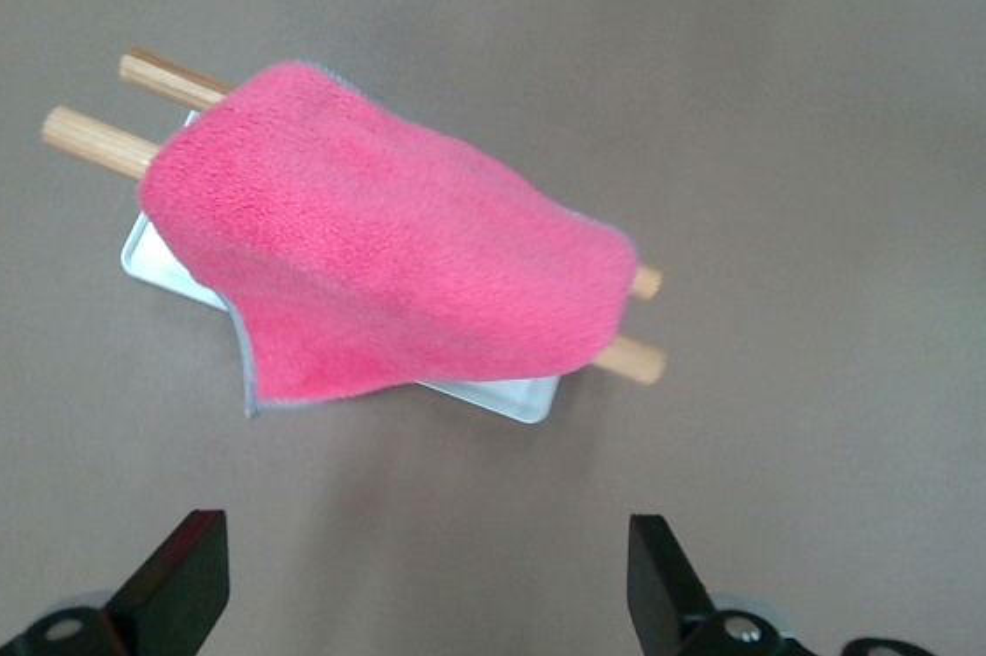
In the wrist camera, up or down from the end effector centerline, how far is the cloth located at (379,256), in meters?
0.061 up

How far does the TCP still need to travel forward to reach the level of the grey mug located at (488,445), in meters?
Not visible.

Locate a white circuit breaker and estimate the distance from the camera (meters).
No white circuit breaker visible.

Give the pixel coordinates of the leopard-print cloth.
Not in view.

